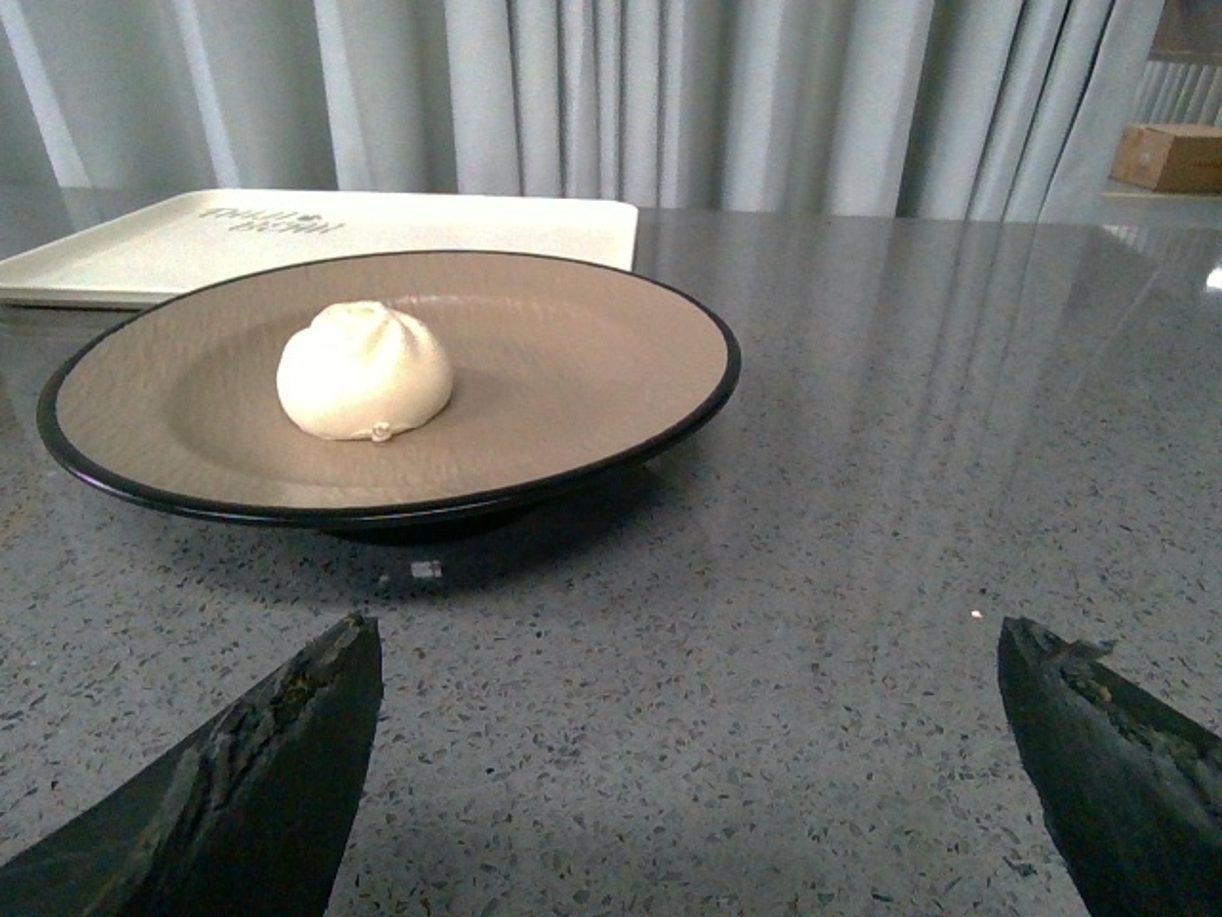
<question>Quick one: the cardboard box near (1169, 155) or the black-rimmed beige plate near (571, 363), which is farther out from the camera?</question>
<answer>cardboard box</answer>
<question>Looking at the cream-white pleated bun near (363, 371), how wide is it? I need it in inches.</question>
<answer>2.2</answer>
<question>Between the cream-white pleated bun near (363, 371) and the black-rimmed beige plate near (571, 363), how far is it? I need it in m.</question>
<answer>0.092</answer>
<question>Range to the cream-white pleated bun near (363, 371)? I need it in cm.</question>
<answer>24.0</answer>
